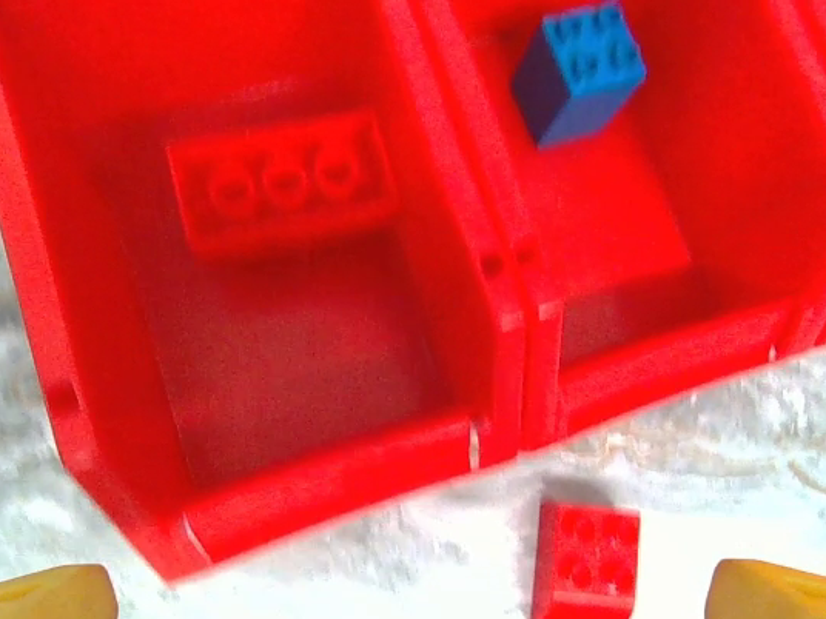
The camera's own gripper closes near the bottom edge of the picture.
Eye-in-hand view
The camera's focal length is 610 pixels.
The Euclidean distance from the gripper fingertips to the blue lego near (581, 68) is 19.8 centimeters.
Looking down the gripper's axis, the fingertips are behind the red tray near (318, 291) by 15.2 centimeters.
Counting only the direction the gripper points, the red lego near (587, 545) is ahead of the jaw tips by 9.9 centimeters.
Relative to the gripper, the red lego near (587, 545) is on the right.
Measured against the claw, the red tray near (318, 291) lies left.
